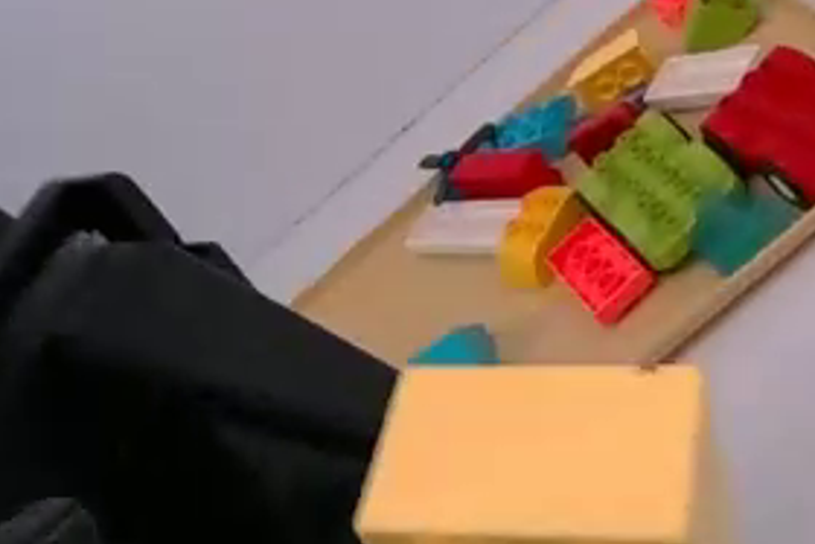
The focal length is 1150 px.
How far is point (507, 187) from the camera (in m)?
0.626
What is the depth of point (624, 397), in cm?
11.2
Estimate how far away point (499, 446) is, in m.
0.111
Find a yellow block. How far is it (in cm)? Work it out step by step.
Location: (548, 213)
Opposite edges: (511, 284), (563, 186)
Size in pixels = sqrt((563 - 511)**2 + (284 - 186)**2) = 111 px
Physical size ~ 5.6 cm
Distance = focal length * physical size / size in pixels = 1150 * 5.6 / 111 = 58.0 cm
